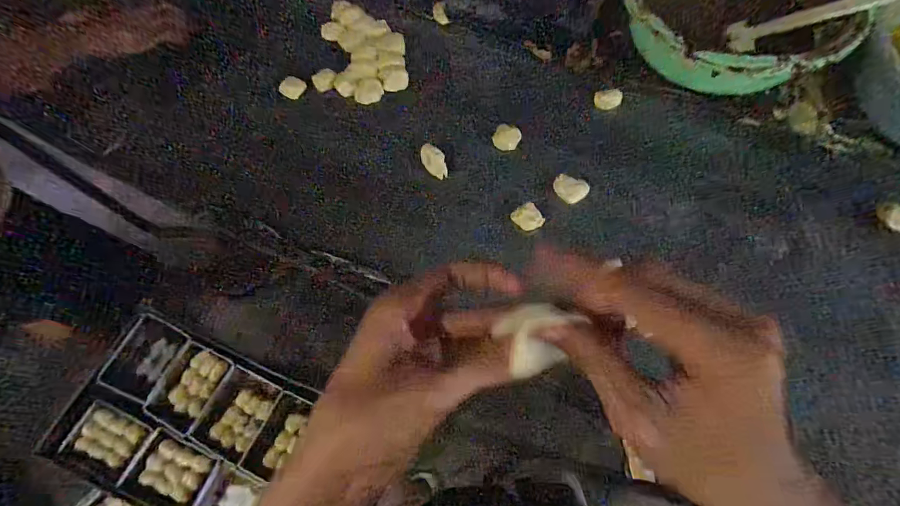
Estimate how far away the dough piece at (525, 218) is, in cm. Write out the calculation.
Endpoints: (518, 206), (536, 229)
Physical size ≈ 4.3 cm
Size in the image = sqrt((536 - 518)^2 + (229 - 206)^2) = 29 px
Focal length ≈ 440 px
Depth = focal length * physical size / size in the image = 440 * 4.3 / 29 = 65.2 cm
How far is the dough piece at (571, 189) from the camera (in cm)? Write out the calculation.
Endpoints: (552, 188), (590, 188)
Physical size ≈ 5.7 cm
Size in the image = 590 - 552 = 38 px
Depth = focal length * physical size / size in the image = 440 * 5.7 / 38 = 66.0 cm
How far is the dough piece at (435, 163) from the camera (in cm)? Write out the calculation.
Endpoints: (423, 144), (446, 178)
Physical size ≈ 6.5 cm
Size in the image = sqrt((446 - 423)^2 + (178 - 144)^2) = 41 px
Depth = focal length * physical size / size in the image = 440 * 6.5 / 41 = 69.8 cm
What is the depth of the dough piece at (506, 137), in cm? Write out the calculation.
Endpoints: (491, 137), (522, 137)
Physical size ≈ 5.0 cm
Size in the image = 522 - 491 = 31 px
Depth = focal length * physical size / size in the image = 440 * 5.0 / 31 = 71.0 cm
